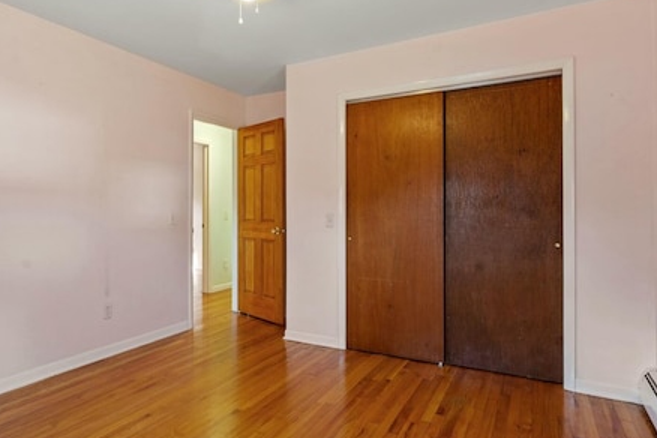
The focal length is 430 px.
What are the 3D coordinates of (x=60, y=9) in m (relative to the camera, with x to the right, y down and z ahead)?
(-1.72, -1.35, 2.52)

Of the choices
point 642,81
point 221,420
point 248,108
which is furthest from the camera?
point 248,108

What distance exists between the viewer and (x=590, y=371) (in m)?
2.91

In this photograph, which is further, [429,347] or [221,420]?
[429,347]

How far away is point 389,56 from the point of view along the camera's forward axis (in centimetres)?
339

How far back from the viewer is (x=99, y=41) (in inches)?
120

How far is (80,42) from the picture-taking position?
2.90 meters

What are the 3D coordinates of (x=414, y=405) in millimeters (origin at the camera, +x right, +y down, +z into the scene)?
(481, 1084, 2624)

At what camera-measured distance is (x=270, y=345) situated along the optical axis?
361 cm

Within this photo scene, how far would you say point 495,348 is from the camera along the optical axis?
3199mm

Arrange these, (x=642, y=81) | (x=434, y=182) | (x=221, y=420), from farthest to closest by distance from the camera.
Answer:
(x=434, y=182), (x=642, y=81), (x=221, y=420)

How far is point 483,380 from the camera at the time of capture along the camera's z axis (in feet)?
10.1

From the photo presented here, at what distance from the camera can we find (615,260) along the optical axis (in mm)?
2836

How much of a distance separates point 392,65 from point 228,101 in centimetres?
195

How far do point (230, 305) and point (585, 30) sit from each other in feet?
13.7

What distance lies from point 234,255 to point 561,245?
311cm

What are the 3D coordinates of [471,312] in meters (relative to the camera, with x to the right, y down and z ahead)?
(1.00, 0.67, 3.26)

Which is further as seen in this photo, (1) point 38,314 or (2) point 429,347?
(2) point 429,347

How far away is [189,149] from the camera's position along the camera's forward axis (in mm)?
3963

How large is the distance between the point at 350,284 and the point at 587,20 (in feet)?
7.83

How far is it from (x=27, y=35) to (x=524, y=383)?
3.99m

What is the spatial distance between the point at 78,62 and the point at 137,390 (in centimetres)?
233

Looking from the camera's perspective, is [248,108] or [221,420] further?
[248,108]
